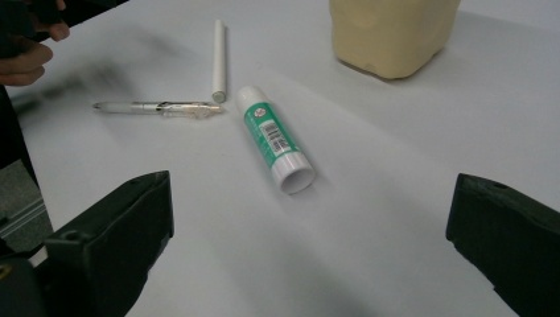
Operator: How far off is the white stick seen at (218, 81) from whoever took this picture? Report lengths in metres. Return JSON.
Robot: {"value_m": 0.273}
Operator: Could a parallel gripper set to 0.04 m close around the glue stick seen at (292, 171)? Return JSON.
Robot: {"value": true}
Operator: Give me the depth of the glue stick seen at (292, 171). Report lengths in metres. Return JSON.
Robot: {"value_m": 0.176}
